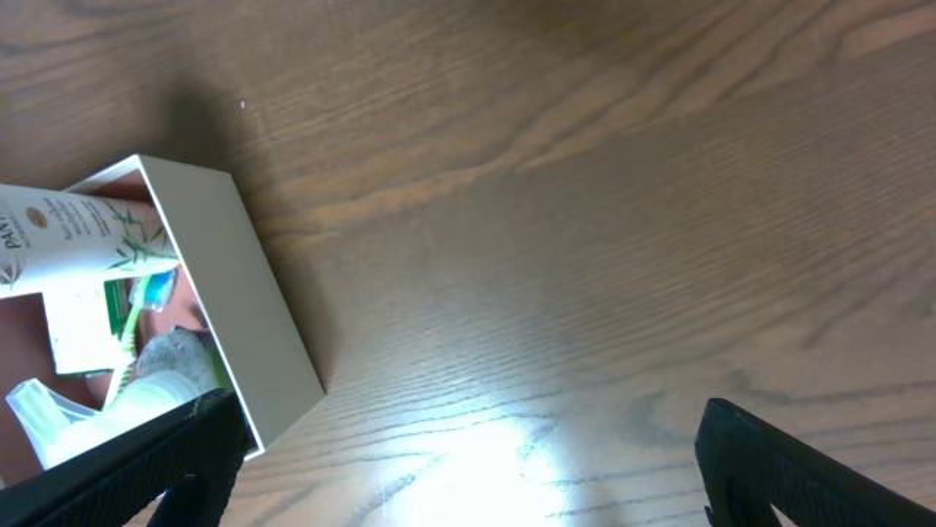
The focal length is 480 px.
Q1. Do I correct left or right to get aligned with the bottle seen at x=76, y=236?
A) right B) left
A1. B

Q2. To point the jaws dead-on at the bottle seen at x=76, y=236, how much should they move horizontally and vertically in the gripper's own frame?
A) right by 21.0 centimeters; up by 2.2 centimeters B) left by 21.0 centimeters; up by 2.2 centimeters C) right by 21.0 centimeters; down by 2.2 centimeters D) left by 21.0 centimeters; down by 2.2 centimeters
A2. D

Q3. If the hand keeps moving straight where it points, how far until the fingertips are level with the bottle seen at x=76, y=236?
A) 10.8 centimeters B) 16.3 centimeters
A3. B

